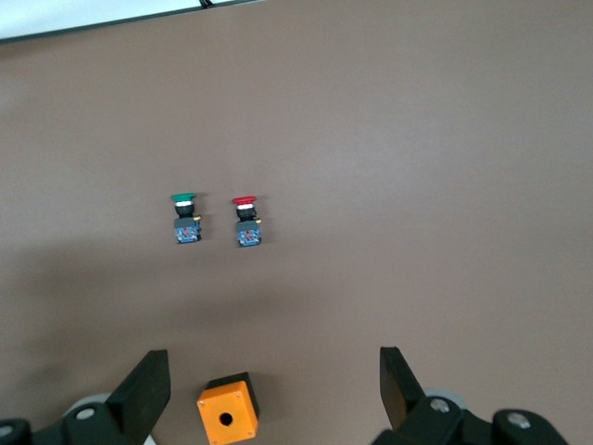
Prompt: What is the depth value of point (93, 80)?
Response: 23.0 inches

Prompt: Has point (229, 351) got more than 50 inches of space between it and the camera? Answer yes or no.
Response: No

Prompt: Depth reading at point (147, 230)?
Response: 23.6 inches

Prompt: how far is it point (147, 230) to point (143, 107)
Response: 8.0 inches

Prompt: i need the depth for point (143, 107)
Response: 23.0 inches

